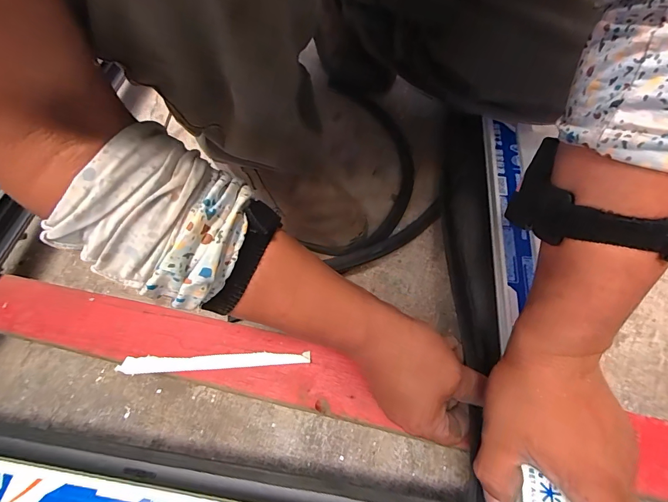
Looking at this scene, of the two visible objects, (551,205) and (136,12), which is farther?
(551,205)

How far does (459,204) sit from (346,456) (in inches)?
11.69

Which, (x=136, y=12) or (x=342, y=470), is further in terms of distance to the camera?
(x=342, y=470)

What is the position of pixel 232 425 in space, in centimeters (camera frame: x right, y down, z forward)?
(-10.2, 17.5, 37.0)

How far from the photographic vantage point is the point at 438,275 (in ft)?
1.441

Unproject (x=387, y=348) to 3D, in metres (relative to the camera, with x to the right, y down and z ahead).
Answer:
(0.037, 0.068, 0.257)

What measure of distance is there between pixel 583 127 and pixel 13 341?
578 mm

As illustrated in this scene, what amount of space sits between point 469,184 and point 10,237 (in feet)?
1.782

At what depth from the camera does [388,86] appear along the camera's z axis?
61.6cm

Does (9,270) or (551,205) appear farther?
(9,270)

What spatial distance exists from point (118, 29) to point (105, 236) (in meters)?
0.096

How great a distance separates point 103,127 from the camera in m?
0.191

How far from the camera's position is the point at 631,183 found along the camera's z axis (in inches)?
7.43

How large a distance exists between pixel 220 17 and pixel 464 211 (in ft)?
1.122

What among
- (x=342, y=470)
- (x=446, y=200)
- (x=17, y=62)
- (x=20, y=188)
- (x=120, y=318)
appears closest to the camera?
(x=17, y=62)

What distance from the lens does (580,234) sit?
215mm

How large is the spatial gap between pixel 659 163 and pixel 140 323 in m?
0.429

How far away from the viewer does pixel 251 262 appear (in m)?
0.228

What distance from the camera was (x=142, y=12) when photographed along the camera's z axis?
0.147 m

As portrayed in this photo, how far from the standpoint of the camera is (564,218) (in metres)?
0.224

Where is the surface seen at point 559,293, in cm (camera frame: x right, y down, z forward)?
(13.8, 2.6, 22.6)

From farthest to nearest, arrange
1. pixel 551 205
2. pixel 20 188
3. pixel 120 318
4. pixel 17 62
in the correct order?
pixel 120 318 > pixel 551 205 > pixel 20 188 > pixel 17 62

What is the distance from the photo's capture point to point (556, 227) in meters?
0.229
